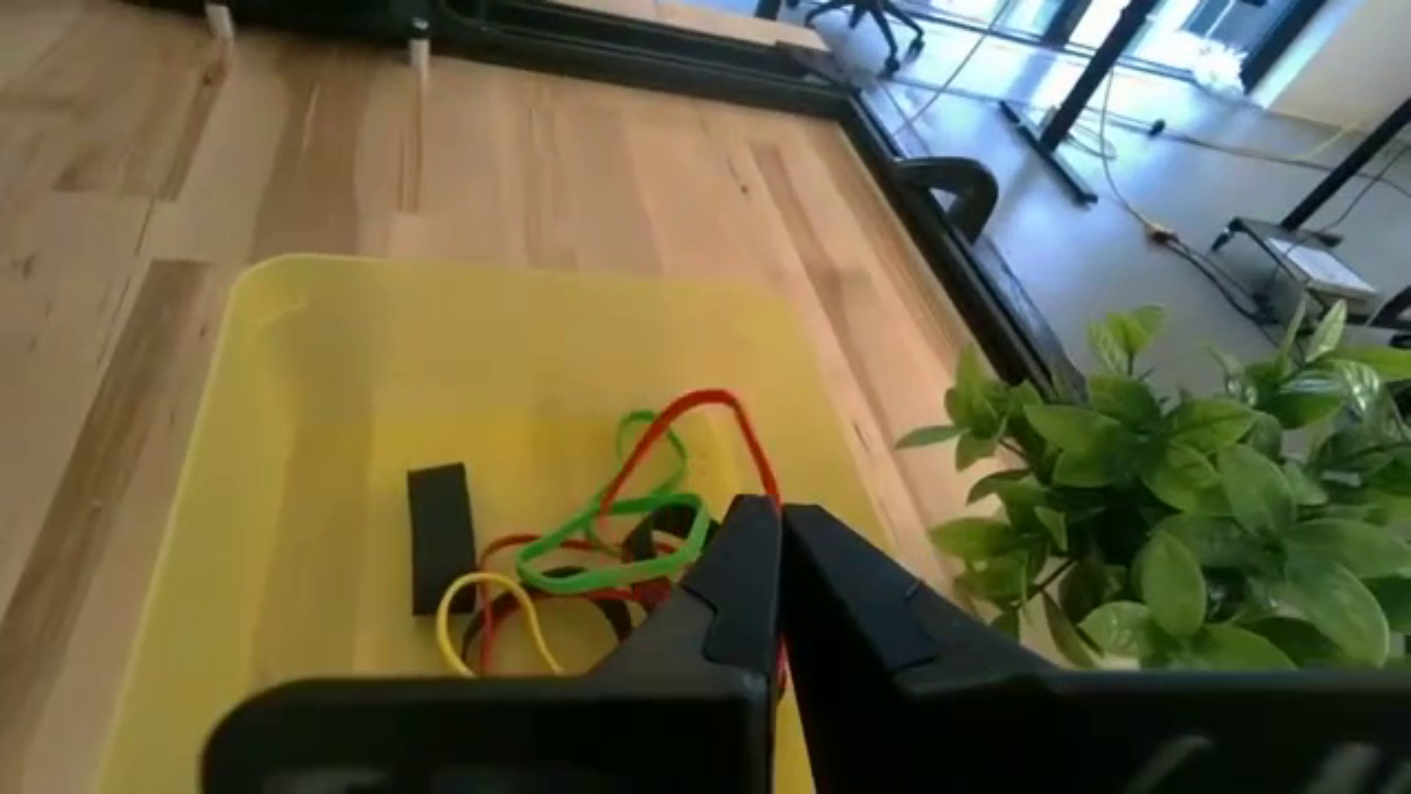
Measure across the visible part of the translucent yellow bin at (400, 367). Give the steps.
Physical size ≈ 21.4 cm
Opposite edges: (161, 550), (794, 324)
Size in the image = √((794 − 161)² + (550 − 324)²) = 672 px
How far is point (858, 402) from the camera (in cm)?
35.5
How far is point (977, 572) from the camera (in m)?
0.218
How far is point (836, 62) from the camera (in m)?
0.611
